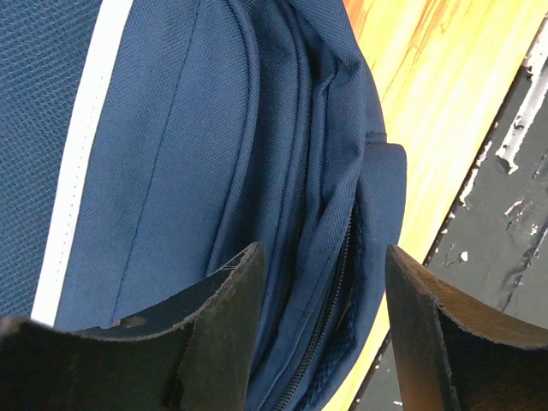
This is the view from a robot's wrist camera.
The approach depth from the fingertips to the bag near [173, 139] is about 3.0 cm.
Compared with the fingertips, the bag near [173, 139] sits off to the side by 5.9 cm to the left.
